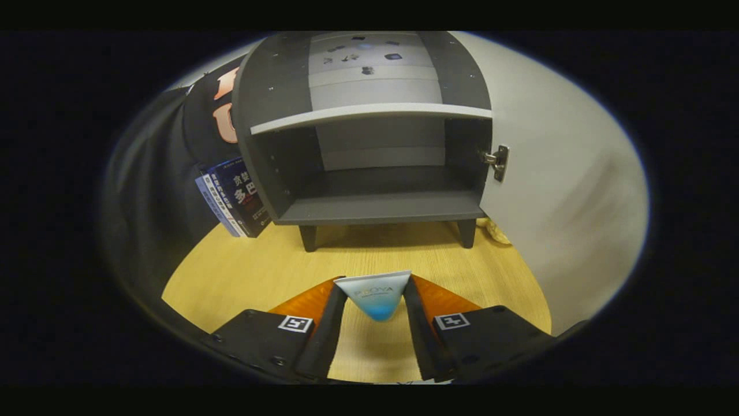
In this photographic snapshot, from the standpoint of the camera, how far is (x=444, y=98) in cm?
39.1

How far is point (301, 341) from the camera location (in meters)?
0.058

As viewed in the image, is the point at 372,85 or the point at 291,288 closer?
the point at 291,288

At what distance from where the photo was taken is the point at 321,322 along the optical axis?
8.2 centimetres

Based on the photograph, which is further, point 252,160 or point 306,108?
point 306,108

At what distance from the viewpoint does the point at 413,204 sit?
13.44 inches

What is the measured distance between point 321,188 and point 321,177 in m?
0.075

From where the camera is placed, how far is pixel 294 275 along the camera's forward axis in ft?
1.086

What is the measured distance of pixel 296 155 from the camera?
1.266 ft

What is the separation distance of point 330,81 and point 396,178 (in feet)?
1.257

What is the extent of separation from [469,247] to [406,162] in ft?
1.081

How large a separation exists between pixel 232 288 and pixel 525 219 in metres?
0.533

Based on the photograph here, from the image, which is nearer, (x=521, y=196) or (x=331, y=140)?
(x=521, y=196)

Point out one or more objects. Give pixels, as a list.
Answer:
- tube [373,294]

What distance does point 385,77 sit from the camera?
1.254 feet

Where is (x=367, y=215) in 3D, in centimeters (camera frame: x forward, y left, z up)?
(32.3, 1.1, 0.1)

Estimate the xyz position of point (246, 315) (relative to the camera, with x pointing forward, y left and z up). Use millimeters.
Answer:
(67, 65, -59)

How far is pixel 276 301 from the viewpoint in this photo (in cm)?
27.4
